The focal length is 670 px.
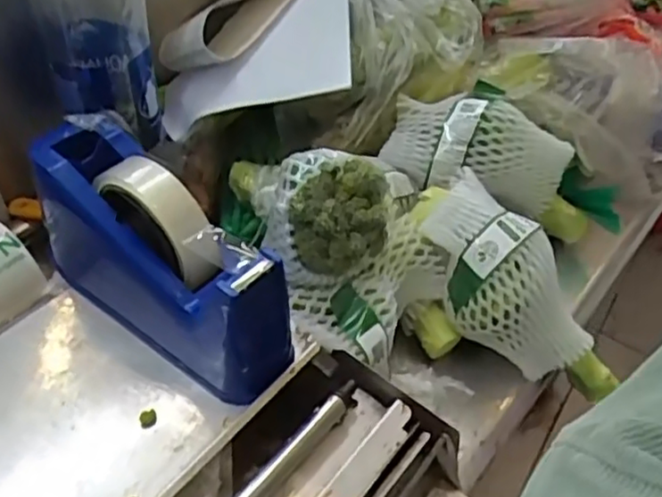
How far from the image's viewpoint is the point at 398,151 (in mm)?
630

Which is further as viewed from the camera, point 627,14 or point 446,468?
point 627,14

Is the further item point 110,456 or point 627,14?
point 627,14

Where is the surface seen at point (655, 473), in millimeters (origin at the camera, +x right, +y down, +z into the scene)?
(149, 104, 315)

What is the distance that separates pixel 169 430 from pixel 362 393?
132 millimetres

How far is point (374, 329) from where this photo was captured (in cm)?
50.7

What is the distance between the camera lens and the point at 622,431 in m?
0.336

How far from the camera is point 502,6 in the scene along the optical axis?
735mm

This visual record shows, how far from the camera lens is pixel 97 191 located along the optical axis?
43.6cm

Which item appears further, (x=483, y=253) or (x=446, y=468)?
(x=483, y=253)

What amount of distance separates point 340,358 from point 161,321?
124 millimetres

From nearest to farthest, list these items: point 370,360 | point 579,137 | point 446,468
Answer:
point 446,468 → point 370,360 → point 579,137

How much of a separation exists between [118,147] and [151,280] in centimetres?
10.3

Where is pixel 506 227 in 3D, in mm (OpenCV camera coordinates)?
(138, -16, 534)

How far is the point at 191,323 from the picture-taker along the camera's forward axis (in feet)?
1.393

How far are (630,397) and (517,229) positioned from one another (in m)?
0.185

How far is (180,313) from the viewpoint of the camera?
424mm

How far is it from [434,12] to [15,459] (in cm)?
55.7

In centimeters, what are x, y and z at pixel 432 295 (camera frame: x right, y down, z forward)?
(8.7, 4.1, 58.2)

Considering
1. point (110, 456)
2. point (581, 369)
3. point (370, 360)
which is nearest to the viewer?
point (110, 456)

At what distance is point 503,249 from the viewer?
1.728 feet

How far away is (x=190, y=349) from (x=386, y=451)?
0.466 feet

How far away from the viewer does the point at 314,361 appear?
44.9cm
